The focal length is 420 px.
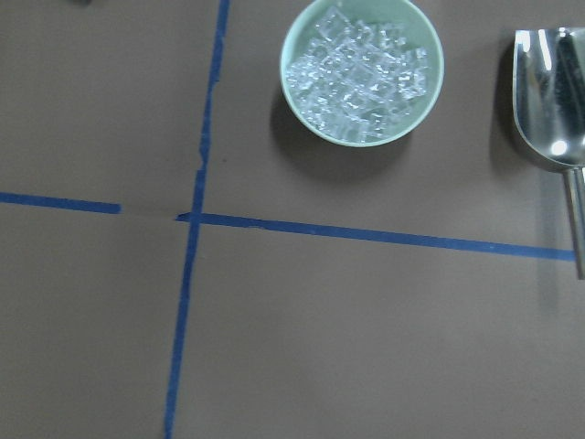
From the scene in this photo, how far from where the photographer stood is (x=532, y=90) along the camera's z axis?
379 mm

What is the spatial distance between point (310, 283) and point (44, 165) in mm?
277

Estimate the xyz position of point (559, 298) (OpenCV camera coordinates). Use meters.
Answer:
(0.252, 0.076, 0.399)

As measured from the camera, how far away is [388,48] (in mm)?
369

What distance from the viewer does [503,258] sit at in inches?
15.74

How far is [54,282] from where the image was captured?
1.307 ft

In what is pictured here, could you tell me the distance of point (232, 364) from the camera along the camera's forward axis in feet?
1.299

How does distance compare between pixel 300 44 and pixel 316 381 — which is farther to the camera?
pixel 316 381

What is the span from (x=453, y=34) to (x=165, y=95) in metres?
0.283

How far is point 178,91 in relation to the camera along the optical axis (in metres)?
0.405

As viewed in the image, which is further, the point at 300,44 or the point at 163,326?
the point at 163,326

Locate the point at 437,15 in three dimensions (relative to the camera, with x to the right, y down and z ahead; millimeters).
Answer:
(139, -196, 408)

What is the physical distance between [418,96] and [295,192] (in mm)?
138

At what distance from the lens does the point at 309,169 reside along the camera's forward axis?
0.403 metres

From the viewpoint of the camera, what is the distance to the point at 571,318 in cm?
39.8

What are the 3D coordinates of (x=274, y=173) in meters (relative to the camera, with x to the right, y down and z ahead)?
(-0.018, -0.043, 0.402)

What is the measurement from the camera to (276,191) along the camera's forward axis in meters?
0.402

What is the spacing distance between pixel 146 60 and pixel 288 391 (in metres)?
0.342

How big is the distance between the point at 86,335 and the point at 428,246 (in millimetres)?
333

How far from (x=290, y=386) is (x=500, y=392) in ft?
0.647
